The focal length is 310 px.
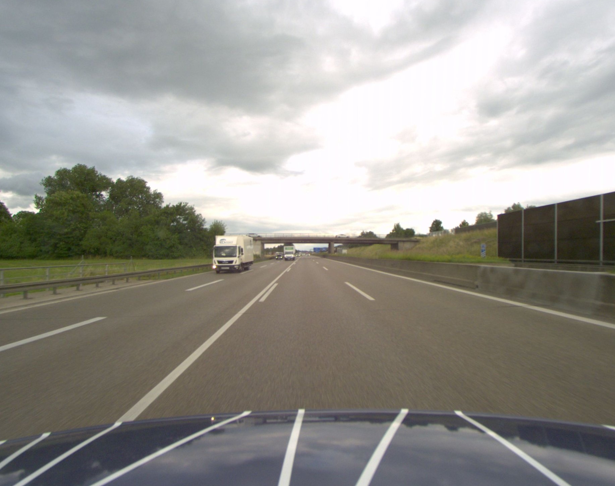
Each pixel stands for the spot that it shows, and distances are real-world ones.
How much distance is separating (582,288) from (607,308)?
698mm

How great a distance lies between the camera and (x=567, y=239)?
32.4 meters

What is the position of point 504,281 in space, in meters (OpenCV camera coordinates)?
(6.39, 1.29, 10.03)

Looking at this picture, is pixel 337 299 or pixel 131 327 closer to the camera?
pixel 131 327

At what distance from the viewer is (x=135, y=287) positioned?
16872mm

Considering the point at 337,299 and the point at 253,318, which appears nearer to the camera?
the point at 253,318

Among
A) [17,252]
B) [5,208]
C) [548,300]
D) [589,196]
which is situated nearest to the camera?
[548,300]

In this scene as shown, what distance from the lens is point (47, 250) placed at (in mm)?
67969

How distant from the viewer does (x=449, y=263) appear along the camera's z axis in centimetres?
1580

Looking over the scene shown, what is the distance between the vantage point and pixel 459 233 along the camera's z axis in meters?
73.9

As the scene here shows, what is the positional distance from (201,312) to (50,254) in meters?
80.3

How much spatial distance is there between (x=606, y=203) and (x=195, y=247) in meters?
71.6

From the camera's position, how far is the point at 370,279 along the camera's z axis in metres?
17.9

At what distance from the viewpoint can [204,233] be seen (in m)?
76.5

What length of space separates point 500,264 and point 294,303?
1187 cm

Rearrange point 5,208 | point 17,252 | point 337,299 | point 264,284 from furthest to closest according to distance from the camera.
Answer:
point 5,208, point 17,252, point 264,284, point 337,299

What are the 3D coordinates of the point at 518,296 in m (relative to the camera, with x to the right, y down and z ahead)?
(6.30, 1.61, 9.21)

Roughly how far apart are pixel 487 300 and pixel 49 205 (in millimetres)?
91180

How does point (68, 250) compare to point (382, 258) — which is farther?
point (68, 250)

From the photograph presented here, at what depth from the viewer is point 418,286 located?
45.9ft

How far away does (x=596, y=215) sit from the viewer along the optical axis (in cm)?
2934

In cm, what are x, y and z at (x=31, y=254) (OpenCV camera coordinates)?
(-6082, 262, 6578)

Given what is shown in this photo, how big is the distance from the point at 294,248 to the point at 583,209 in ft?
168
